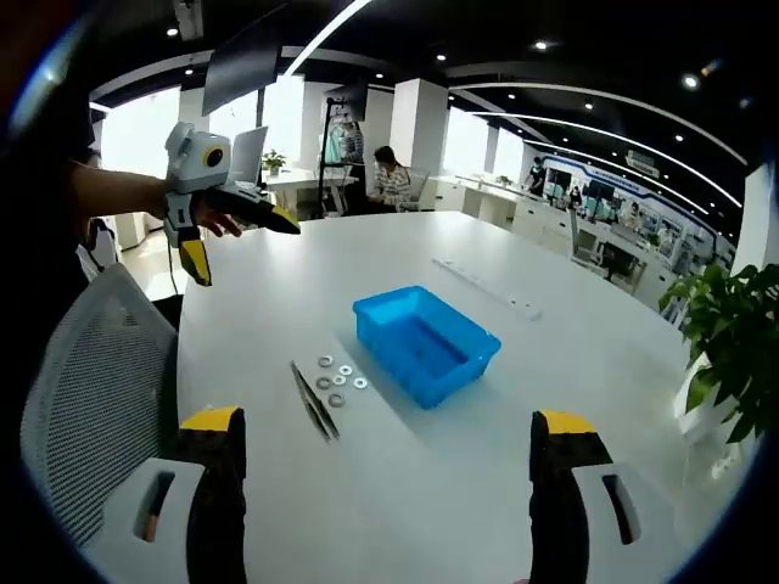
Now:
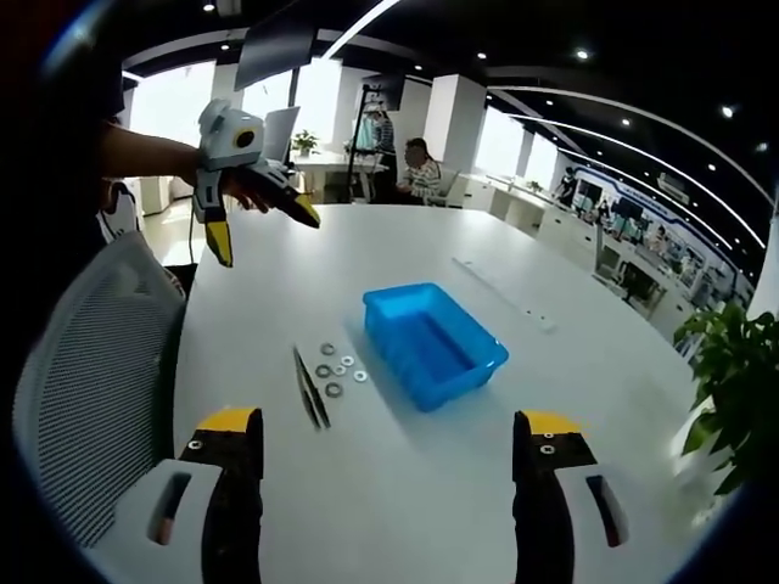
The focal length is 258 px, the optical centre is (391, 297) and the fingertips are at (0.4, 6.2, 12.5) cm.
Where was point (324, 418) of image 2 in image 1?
[332, 428]
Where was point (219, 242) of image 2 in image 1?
[195, 261]
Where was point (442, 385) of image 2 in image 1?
[440, 381]
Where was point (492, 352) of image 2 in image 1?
[484, 344]
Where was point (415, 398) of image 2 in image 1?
[416, 397]
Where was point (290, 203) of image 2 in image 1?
[267, 215]
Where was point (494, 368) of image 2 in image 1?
[488, 358]
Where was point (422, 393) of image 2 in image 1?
[422, 392]
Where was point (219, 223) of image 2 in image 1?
[194, 241]
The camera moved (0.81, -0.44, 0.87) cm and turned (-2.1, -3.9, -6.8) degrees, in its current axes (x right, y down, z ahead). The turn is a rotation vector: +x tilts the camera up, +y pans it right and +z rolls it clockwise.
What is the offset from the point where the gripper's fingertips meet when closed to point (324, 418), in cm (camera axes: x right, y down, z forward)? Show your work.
Same point in image 1: (332, 428)
Lens distortion: too large to triangulate
Depth by eye ≈ 23.3 cm
Right of the camera ≈ -6.7 cm
Down from the camera ≈ 12.2 cm
Offset = (right, down, depth) − fingertips = (-6.7, 12.2, 23.3) − (0.4, 6.2, 12.5) = (-7.1, 6.0, 10.8) cm
Between the fingers? no
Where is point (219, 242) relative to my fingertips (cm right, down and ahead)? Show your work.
Same point in image 1: (195, 261)
Lens distortion: too large to triangulate
Depth by eye ≈ 22.6 cm
Right of the camera ≈ -18.2 cm
Down from the camera ≈ -5.8 cm
Offset = (right, down, depth) − fingertips = (-18.2, -5.8, 22.6) − (0.4, 6.2, 12.5) = (-18.6, -12.0, 10.1) cm
Between the fingers? no
